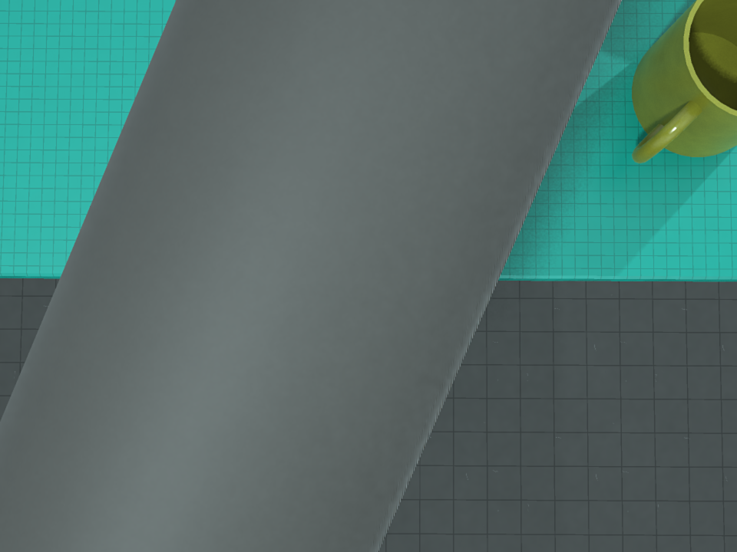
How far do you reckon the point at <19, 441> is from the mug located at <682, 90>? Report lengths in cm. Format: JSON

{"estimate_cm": 47.9}

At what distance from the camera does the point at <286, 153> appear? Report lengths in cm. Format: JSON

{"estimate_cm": 15.1}

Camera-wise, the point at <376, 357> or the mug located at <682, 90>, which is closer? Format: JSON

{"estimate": "point at <376, 357>"}

